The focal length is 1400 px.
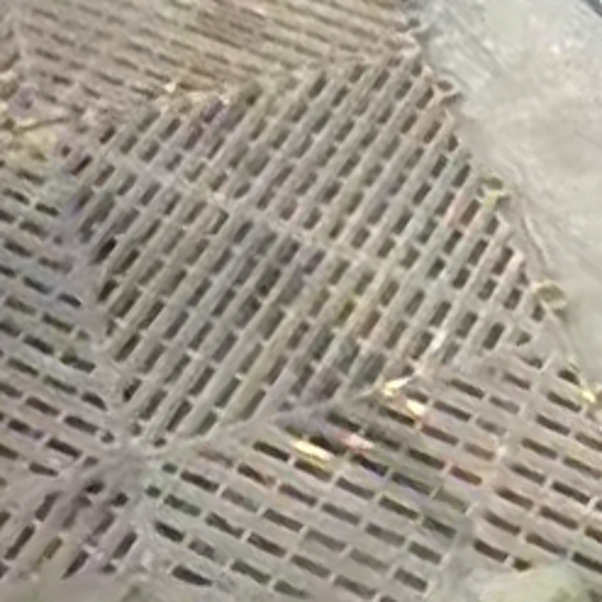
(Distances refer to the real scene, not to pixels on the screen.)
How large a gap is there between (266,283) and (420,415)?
0.098 metres

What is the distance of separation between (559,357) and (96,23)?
12.36 inches

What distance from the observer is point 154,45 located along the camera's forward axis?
73.6 centimetres

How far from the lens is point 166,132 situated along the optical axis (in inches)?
27.30

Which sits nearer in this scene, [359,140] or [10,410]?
[10,410]

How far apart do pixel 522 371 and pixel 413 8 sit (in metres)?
0.240

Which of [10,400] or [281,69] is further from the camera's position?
[281,69]

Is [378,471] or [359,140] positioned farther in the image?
[359,140]

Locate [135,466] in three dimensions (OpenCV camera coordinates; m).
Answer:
(-0.070, 0.070, 0.593)

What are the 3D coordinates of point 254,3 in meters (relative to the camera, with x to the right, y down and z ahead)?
(-0.025, -0.161, 0.752)

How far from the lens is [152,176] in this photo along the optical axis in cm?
67.8

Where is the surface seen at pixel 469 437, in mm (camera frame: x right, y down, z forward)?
(72, 58, 594)

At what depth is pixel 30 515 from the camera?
585mm

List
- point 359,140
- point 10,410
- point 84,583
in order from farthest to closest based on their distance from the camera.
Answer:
1. point 359,140
2. point 10,410
3. point 84,583

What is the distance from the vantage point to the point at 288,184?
0.673 metres

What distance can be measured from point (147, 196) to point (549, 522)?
9.77 inches

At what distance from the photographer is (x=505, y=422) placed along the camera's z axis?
596mm

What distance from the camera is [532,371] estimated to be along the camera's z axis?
60.8cm

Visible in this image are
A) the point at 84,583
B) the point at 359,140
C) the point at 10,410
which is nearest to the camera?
the point at 84,583

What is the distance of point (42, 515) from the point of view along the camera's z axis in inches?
22.99

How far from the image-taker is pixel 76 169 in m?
0.682

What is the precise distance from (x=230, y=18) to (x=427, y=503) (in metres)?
0.301

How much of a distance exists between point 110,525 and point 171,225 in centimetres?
15.4
